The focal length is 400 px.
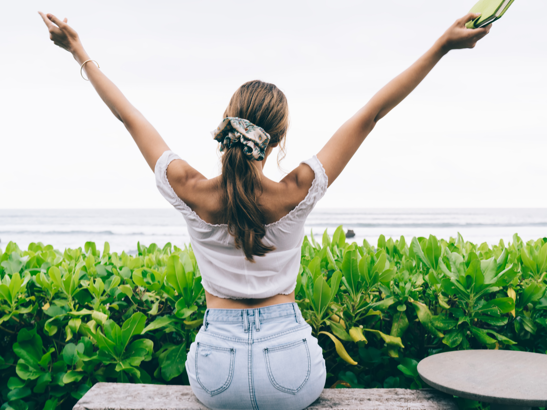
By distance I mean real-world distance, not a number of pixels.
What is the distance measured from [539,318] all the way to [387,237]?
24268 mm

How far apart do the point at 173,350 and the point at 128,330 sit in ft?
0.83

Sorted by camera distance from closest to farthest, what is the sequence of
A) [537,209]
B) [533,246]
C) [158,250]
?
[533,246] → [158,250] → [537,209]

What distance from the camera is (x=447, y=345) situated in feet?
6.80

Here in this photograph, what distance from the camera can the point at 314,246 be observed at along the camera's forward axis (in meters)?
2.90

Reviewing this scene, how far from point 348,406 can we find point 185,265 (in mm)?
1108

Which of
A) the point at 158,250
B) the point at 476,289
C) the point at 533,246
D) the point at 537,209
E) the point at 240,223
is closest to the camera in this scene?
the point at 240,223

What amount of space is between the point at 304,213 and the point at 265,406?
0.76 metres

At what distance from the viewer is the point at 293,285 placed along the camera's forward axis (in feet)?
5.79

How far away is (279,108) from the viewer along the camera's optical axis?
5.79 ft

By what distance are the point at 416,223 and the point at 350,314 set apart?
33376 mm

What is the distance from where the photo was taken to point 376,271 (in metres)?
2.01

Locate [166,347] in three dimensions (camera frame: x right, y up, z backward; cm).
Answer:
(-56, -74, -212)

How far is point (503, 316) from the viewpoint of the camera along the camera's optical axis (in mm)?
1988

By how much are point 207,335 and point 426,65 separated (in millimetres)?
1435

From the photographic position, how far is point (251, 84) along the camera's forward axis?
1.78 metres

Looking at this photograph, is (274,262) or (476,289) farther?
(476,289)

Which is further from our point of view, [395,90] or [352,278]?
[352,278]

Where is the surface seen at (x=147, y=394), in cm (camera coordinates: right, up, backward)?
(-56, -84, -181)

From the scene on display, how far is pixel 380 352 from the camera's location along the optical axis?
6.75 feet

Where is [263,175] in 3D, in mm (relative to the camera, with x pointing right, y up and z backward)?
(-43, 125, -1695)

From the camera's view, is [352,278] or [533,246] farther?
[533,246]

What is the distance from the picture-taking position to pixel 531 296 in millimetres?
2103
